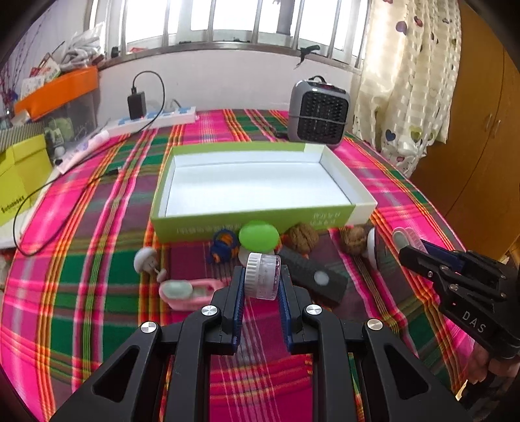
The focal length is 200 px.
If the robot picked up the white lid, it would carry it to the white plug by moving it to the left in the frame.
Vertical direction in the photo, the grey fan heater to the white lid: down.
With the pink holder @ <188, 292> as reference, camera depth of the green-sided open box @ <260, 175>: farther.
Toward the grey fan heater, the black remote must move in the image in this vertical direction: up.
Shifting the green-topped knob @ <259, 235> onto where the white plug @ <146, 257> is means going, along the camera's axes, 3.6 inches to the left, 0.7 inches down and 0.8 inches back.
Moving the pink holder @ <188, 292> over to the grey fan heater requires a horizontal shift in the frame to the right.
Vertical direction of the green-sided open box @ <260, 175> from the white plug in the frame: up
